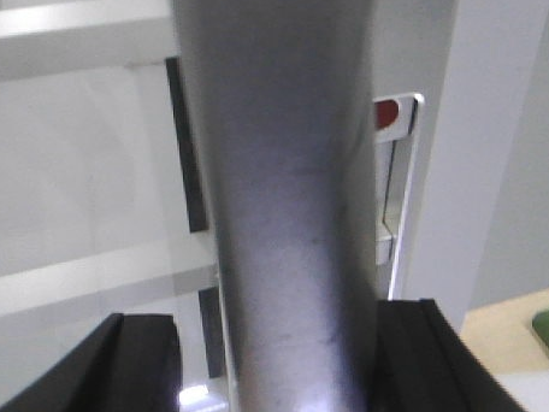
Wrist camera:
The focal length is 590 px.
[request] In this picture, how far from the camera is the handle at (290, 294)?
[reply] I'd estimate 9.1 centimeters.
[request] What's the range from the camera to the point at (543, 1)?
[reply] 21.5 centimeters.
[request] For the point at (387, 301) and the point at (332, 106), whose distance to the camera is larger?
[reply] That would be the point at (387, 301).
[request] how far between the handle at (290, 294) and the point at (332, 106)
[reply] It's about 3.1 centimeters.
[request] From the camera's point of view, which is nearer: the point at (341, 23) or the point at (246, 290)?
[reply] the point at (341, 23)
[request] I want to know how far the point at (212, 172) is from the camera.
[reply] I'd estimate 8.1 centimeters.
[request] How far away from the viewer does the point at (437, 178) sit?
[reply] 25.4 centimeters or so.
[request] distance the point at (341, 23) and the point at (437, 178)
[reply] Estimated: 19.6 centimeters.
